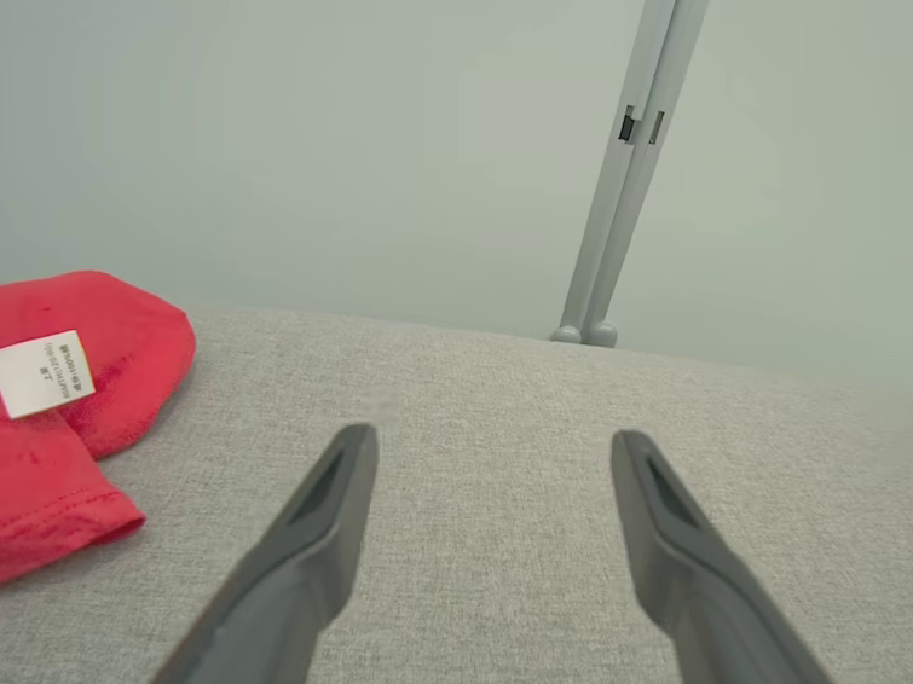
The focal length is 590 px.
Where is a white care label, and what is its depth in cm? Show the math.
Position in the image: (38, 366)
Edges: (30, 341), (52, 407)
Size in the image = √((52 − 30)² + (407 − 341)²) = 70 px
Physical size ≈ 2.5 cm
Depth = focal length × physical size / size in the image = 590 × 2.5 / 70 = 21.1 cm
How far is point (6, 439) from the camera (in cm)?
19.8
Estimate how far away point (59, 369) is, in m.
0.213
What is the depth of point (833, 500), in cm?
29.9
